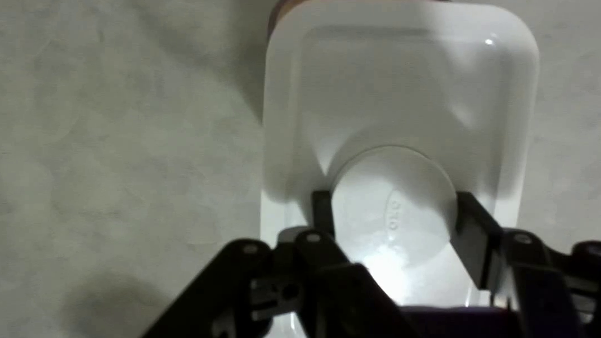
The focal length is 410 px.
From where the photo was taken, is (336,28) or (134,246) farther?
(134,246)

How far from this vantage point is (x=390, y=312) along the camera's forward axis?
85 millimetres

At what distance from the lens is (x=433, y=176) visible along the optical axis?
15.7 cm

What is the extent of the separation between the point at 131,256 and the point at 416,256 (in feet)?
1.097

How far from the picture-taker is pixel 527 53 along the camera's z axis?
5.95 inches

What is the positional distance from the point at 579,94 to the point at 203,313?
390mm

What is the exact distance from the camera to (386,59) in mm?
155

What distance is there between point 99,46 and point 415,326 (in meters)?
0.380

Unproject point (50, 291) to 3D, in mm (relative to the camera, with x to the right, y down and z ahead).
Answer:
(-253, 125, 430)

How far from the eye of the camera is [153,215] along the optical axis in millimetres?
405

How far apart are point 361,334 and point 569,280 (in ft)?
0.234

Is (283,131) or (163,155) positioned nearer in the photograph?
(283,131)

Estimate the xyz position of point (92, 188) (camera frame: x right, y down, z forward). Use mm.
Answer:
(-199, 19, 404)

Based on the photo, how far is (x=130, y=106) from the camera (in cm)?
38.4

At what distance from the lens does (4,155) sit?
0.403 meters

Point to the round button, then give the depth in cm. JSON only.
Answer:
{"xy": [393, 202], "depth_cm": 16.1}

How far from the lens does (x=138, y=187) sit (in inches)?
15.77

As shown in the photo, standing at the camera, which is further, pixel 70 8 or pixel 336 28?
pixel 70 8
